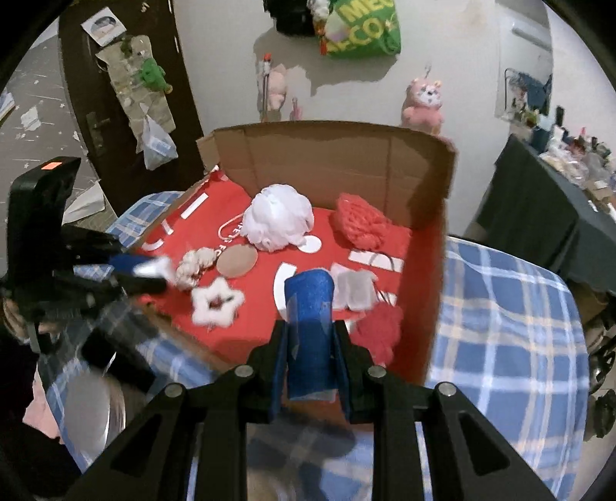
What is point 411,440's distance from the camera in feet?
0.15

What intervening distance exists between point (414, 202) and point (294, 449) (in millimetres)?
302

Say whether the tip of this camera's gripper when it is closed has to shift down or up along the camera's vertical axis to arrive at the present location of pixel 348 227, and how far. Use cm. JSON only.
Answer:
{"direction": "up", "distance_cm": 8.2}

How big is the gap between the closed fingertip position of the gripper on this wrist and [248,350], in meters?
0.11

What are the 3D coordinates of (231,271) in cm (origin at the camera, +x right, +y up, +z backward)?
(-9.4, -0.5, -27.9)

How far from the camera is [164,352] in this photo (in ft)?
0.71

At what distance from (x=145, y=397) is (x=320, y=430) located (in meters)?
0.20

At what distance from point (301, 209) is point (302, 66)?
3.485ft

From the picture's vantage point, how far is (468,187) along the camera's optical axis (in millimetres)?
954

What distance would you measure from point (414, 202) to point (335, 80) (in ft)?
3.21

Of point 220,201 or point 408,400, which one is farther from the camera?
point 220,201

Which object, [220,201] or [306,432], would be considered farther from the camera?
[220,201]

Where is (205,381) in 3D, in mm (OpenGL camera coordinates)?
(-102, -113, -198)

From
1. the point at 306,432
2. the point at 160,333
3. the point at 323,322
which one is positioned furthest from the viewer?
the point at 160,333

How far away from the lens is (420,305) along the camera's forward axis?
0.668 feet

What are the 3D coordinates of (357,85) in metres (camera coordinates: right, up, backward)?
(0.222, 0.836, -0.834)

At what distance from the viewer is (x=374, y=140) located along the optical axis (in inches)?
9.48

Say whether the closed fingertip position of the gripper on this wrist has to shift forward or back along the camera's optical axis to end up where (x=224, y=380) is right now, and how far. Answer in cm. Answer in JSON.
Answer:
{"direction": "back", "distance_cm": 5.7}

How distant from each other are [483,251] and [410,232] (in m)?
0.11

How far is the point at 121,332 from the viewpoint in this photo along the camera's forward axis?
0.24m

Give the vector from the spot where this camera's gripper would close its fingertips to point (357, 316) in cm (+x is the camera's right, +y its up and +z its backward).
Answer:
(4.8, -1.3, -10.1)

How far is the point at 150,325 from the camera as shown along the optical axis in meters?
0.25

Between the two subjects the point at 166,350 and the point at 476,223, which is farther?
the point at 476,223

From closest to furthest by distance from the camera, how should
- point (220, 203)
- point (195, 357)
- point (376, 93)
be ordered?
point (195, 357) < point (220, 203) < point (376, 93)

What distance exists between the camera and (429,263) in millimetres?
233

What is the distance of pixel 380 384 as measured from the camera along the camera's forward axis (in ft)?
0.23

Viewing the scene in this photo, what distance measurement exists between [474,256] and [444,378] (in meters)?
0.17
